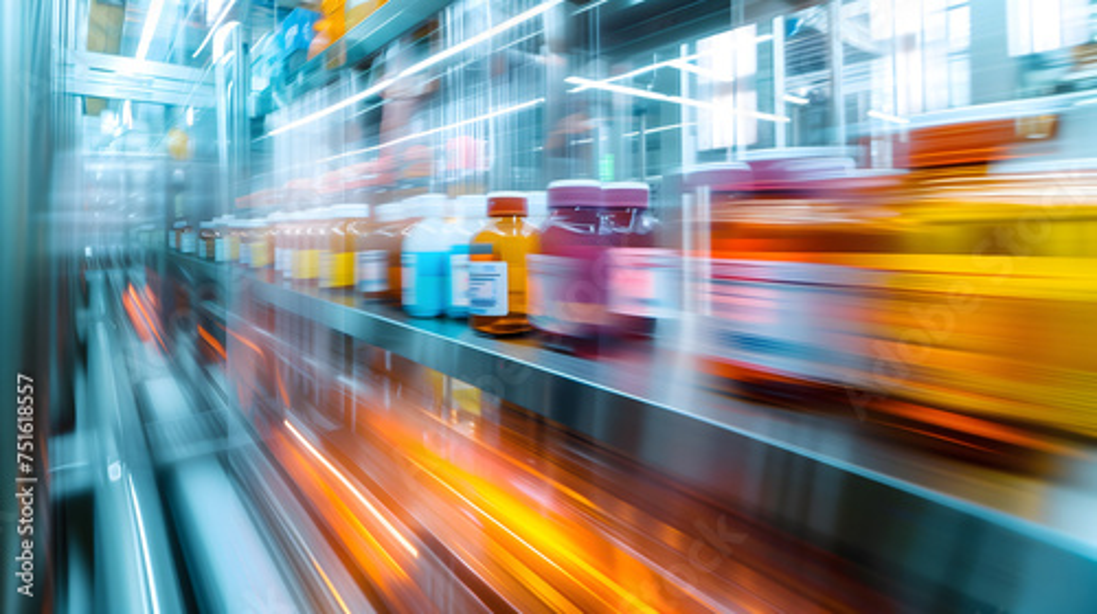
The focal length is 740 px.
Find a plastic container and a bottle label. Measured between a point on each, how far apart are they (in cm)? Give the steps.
Plastic container: at (571, 268), depth ≈ 49.3 cm
Bottle label: at (641, 281), depth ≈ 45.8 cm
Difference in the image plane ≈ 4.4 cm
Depth difference = 49.3 - 45.8 = 3.5 cm
Total distance = sqrt(difference in the image plane^2 + depth difference^2) = sqrt(4.4^2 + 3.5^2) = 5.6 cm
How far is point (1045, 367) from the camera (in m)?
0.29
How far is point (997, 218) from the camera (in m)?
0.31
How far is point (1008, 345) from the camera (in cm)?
29.6
